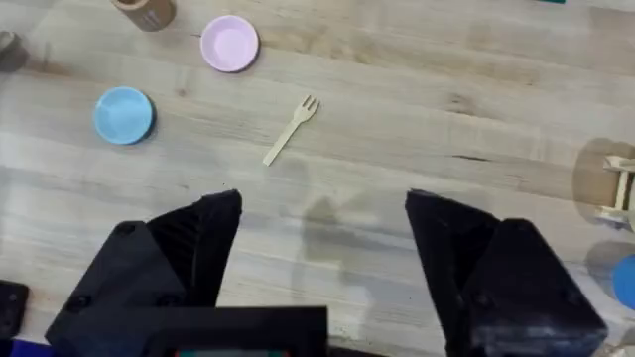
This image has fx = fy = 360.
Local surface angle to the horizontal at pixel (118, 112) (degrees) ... 2
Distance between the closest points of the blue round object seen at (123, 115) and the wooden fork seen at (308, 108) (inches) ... 6.3
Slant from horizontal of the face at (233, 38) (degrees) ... 1
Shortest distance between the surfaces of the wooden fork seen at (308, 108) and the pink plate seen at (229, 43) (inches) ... 3.4
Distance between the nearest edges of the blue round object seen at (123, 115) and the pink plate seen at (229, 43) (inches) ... 3.7
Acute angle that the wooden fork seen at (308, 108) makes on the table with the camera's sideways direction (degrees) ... 52
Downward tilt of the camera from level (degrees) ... 86
